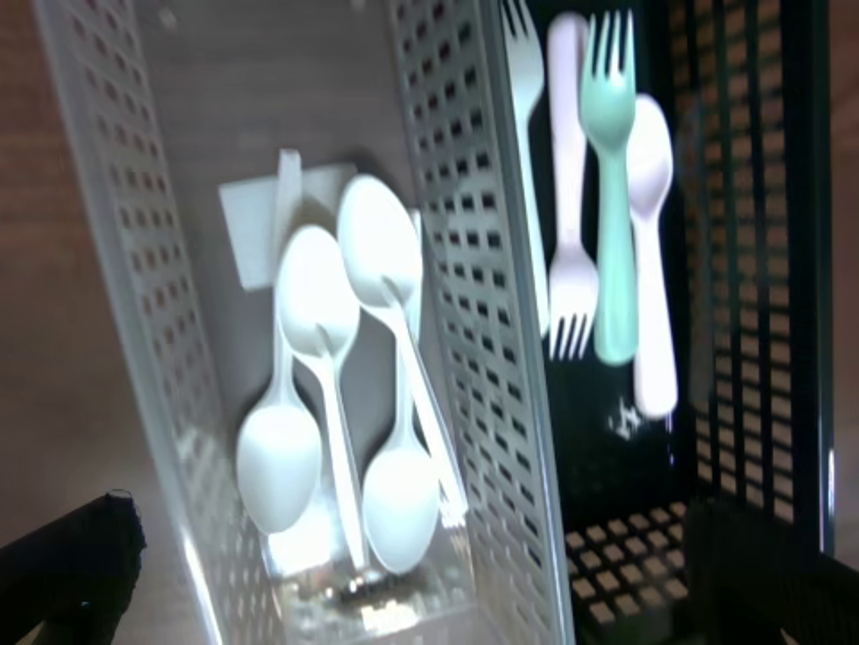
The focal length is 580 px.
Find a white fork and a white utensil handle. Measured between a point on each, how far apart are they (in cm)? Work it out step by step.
White fork: at (521, 43), depth: about 24.4 cm
White utensil handle: at (657, 386), depth: about 29.8 cm
Difference across the image: about 17.0 cm
Depth difference = 29.8 - 24.4 = 5.4 cm
Total distance = sqrt(difference across the image^2 + depth difference^2) = sqrt(17.0^2 + 5.4^2) = 17.8 cm
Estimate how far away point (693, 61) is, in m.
0.253
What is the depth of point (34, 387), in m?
0.246
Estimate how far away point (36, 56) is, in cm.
22.7
